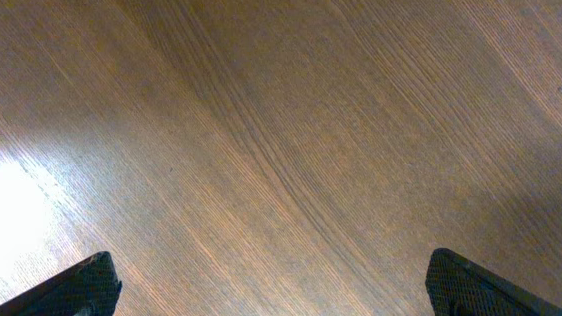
From the lens, the point at (373,24) is about 34.4 cm away.
Measured from the camera, the point at (476,204) is 34.5 cm away.
From the lens, the point at (148,26) is about 34.7 cm away.
Along the camera's viewing axis, the point at (242,120) is 34.7 cm out.
From the lens, the point at (488,102) is about 34.4 cm away.
The image puts the point at (488,68) at a depth of 34.3 cm.
The scene depth at the point at (48,82) is 34.9 cm.
